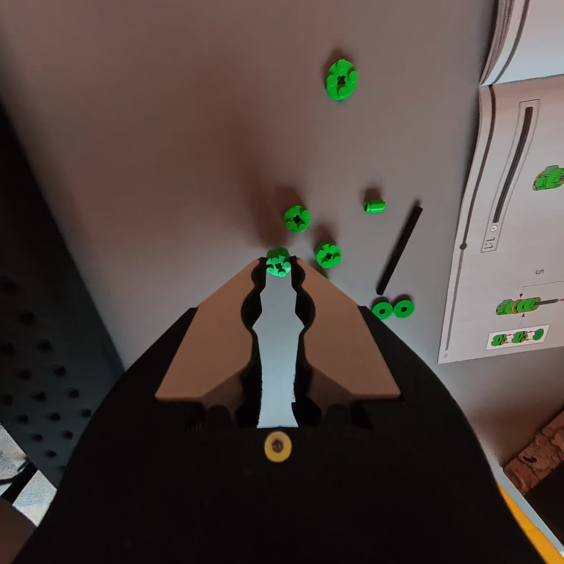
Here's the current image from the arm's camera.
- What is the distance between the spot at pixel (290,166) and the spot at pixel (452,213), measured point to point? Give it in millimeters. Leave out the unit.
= 110
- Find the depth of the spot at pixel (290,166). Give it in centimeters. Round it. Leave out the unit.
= 14
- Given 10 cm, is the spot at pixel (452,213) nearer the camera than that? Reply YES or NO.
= NO
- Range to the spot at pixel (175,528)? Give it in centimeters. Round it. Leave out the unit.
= 4
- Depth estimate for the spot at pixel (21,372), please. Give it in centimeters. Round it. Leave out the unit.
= 16
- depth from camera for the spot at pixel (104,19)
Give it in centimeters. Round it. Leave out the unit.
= 11
